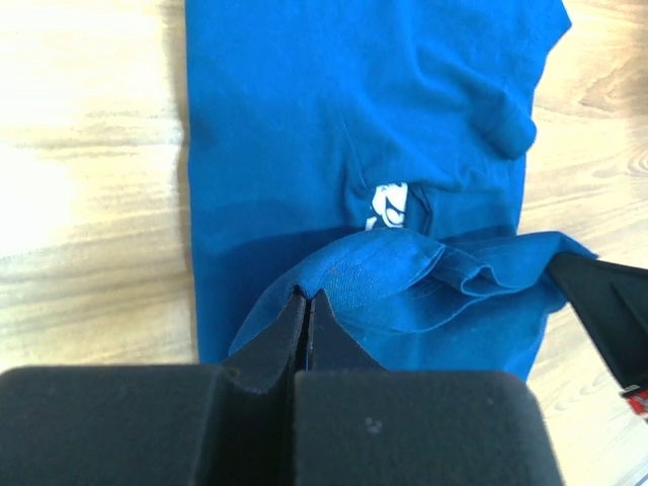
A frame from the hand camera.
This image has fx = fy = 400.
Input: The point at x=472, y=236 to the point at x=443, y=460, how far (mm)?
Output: 243 millimetres
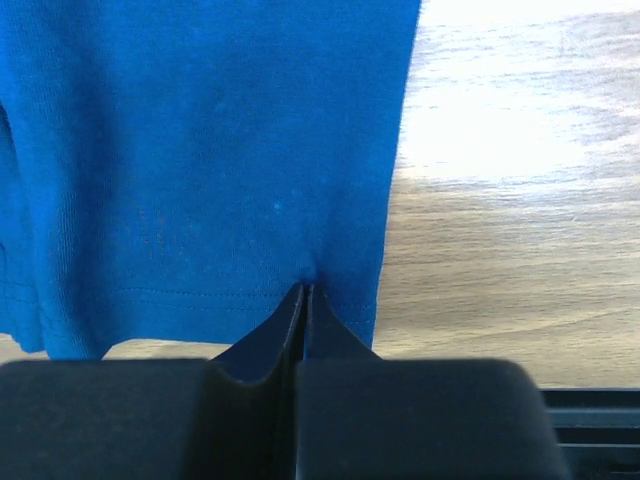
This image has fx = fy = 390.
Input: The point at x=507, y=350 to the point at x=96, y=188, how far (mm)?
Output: 171 millimetres
